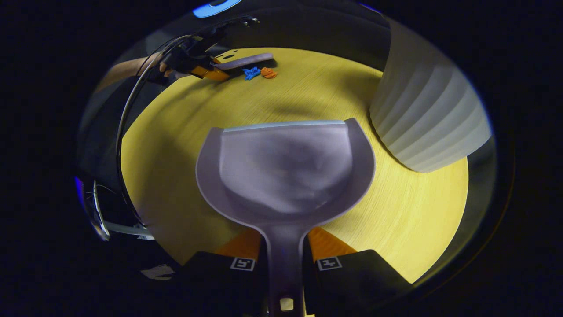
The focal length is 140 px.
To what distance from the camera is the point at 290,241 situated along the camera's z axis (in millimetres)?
101

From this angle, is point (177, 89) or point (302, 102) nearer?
point (302, 102)

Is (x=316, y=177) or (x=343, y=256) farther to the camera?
(x=316, y=177)

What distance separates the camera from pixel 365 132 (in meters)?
0.18

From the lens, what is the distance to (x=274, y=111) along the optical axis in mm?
215

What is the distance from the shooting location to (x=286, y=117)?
0.21m

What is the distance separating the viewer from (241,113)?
0.22m

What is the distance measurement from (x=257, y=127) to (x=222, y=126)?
7.2 cm

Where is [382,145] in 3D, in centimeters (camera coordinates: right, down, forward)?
(14.6, -2.7, 16.7)

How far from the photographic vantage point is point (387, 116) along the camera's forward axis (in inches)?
5.09

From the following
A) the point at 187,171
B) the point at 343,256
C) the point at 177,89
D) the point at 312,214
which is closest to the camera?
the point at 343,256

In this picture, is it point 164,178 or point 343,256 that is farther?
point 164,178

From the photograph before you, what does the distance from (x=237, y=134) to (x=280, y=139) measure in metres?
0.06

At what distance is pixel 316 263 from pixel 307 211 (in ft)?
0.27

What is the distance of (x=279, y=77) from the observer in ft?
0.86

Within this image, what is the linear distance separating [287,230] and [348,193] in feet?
0.26

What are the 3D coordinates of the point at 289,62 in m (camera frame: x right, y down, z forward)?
(0.020, -0.318, 0.302)

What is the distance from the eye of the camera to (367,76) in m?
0.25

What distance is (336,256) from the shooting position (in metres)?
0.07

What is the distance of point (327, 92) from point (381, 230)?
26.6 centimetres

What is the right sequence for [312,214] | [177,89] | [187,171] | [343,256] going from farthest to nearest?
1. [177,89]
2. [187,171]
3. [312,214]
4. [343,256]

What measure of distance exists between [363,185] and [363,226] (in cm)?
5.9

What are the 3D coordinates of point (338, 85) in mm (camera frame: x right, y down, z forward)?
(115, -180, 234)
